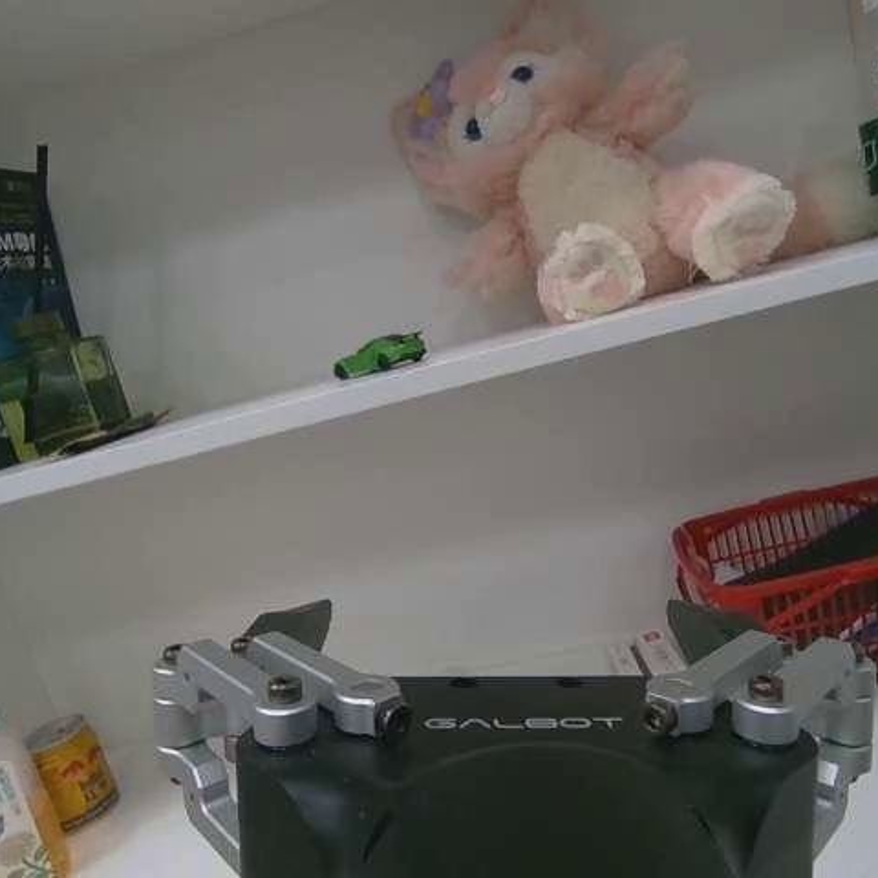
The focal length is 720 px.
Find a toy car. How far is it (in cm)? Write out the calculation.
Pixel: (379, 353)
Endpoints: (334, 368), (426, 342)
Apparent span = sqrt((426 - 334)^2 + (368 - 342)^2) = 96 px
True span: about 7.6 cm
Depth = focal length * true span / apparent span = 720 * 7.6 / 96 = 57.0 cm
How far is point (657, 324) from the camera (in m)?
0.456
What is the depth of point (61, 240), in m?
0.698
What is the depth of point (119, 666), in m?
0.794
